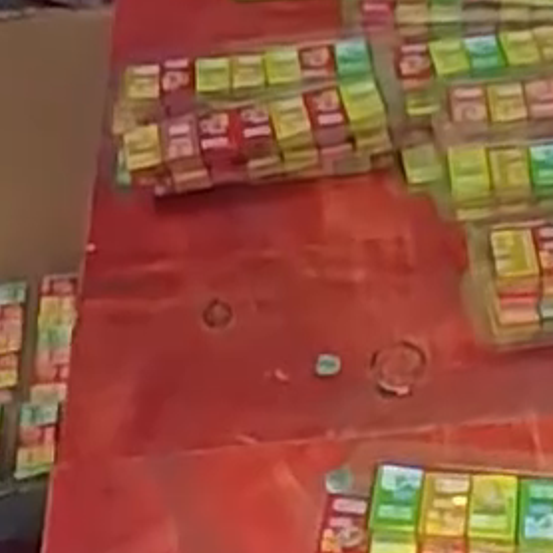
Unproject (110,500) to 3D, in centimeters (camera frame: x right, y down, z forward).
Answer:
(-6.2, 8.4, 46.2)

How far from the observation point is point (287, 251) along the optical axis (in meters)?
0.55

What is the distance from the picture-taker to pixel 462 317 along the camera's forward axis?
50.1 cm

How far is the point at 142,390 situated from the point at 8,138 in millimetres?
429

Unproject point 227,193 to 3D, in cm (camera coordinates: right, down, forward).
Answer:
(-2.3, -3.9, 57.6)

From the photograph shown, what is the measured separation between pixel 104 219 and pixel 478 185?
0.17m

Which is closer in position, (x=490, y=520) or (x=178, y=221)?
(x=490, y=520)

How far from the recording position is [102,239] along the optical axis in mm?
556

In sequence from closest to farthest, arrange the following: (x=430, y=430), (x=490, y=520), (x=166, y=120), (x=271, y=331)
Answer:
1. (x=490, y=520)
2. (x=430, y=430)
3. (x=271, y=331)
4. (x=166, y=120)

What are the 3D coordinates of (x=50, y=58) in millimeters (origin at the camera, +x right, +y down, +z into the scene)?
(-148, -144, 822)

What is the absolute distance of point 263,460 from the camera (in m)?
0.46

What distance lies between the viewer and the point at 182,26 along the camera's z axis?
2.443 ft

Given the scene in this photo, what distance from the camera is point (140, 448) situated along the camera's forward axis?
0.47 metres

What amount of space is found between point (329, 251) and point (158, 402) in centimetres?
11.0

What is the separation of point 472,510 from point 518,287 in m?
0.10

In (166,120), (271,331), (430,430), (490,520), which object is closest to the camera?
(490,520)

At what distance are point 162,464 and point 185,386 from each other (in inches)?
1.52

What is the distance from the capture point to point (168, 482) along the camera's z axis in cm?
46.0

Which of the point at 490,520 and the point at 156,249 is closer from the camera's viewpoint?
the point at 490,520

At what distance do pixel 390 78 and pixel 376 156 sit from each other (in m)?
0.04

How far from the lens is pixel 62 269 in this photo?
94.6 cm

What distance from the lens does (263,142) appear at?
0.57m

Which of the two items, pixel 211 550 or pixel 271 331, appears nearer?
pixel 211 550
